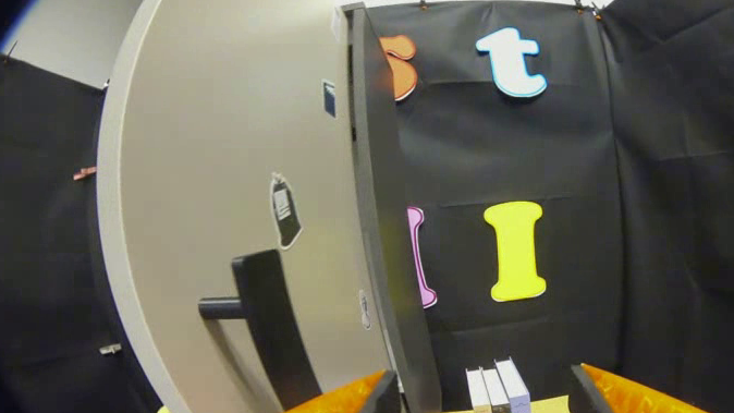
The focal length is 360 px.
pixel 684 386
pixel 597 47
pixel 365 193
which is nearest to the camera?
pixel 365 193

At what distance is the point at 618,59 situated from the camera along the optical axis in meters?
0.830

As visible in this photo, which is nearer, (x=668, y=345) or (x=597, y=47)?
(x=668, y=345)

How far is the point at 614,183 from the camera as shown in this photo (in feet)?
2.843

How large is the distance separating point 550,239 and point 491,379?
534 millimetres

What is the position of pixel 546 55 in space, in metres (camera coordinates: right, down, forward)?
(0.506, -0.550, 0.905)

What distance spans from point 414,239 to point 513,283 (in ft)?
1.026

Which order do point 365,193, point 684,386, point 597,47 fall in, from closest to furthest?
point 365,193, point 684,386, point 597,47

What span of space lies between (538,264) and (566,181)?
0.944 ft

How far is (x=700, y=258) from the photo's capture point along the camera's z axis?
0.564m

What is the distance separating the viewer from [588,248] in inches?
34.53

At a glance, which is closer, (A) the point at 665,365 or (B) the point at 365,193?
(B) the point at 365,193

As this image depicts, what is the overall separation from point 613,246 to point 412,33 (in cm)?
96.7

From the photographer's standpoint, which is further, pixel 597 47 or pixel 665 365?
pixel 597 47

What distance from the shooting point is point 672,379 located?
2.001ft

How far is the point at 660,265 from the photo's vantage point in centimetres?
72.0

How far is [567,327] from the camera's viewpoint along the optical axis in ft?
2.886

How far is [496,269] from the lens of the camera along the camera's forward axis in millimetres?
916

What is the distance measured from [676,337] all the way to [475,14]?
1.264 metres

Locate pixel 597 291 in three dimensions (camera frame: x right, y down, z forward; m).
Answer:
(0.667, 0.294, 0.868)

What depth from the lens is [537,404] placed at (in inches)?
26.56

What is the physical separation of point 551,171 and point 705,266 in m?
0.523

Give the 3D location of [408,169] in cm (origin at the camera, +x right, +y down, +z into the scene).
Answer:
(11.0, -11.4, 95.5)
